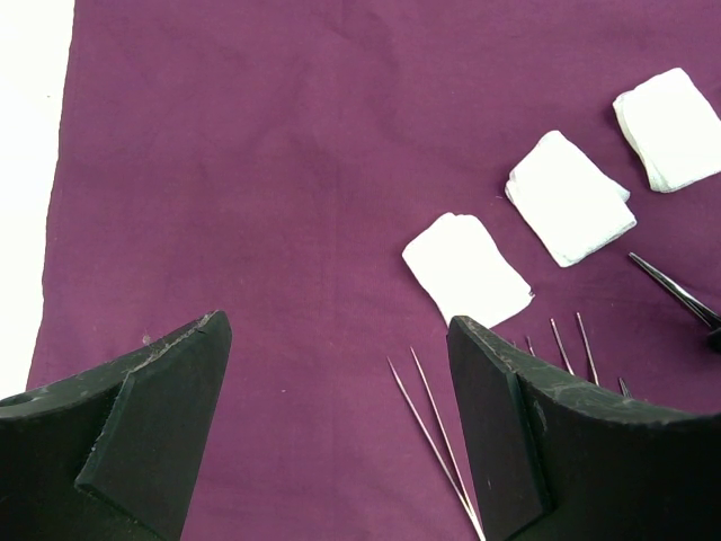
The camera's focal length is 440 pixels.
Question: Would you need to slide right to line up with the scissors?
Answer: yes

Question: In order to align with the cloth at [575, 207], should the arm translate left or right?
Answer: Horizontally, the cloth at [575, 207] is offset from the gripper to the right.

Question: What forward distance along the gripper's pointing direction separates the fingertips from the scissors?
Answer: The fingertips would come level with the scissors after a forward move of 8.3 centimetres.

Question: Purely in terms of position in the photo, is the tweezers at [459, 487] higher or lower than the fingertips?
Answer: The tweezers at [459, 487] is lower in the photo.

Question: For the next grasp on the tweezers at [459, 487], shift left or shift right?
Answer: To bring the tool in line with the tweezers at [459, 487], nudge it right.

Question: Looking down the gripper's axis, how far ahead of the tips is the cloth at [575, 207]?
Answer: In the pointing direction, the distance still to close between the jaws and the cloth at [575, 207] is 12.3 centimetres.

